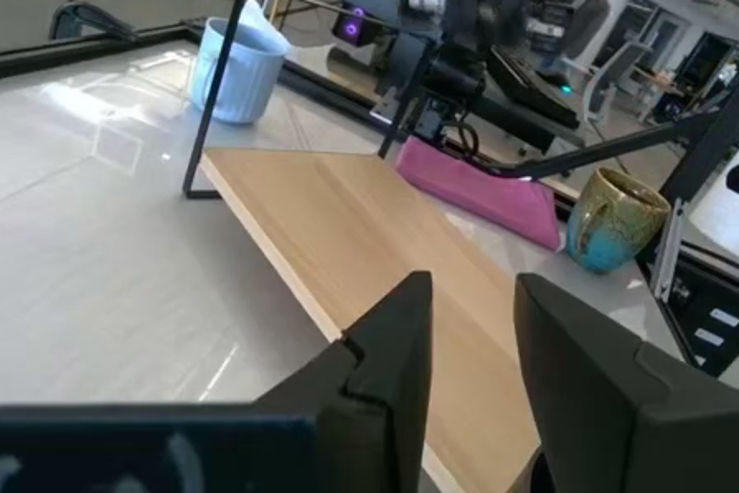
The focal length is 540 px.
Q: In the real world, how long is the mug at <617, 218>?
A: 14 centimetres
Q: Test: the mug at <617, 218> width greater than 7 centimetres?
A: yes
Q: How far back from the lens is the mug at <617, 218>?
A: 65 centimetres
